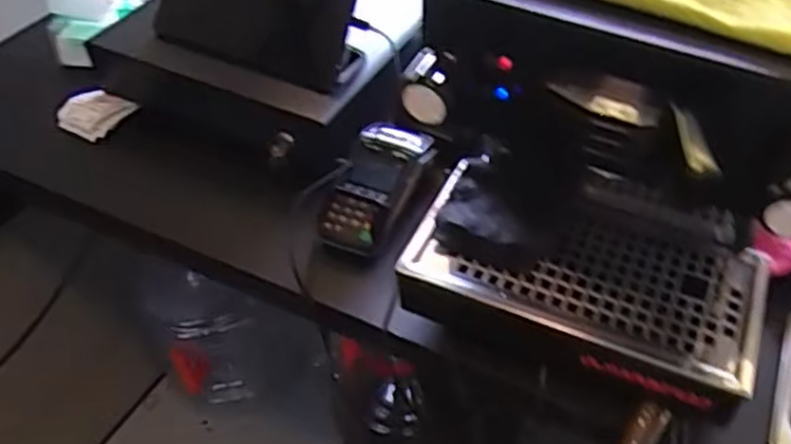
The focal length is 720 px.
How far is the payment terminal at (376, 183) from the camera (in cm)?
80.3
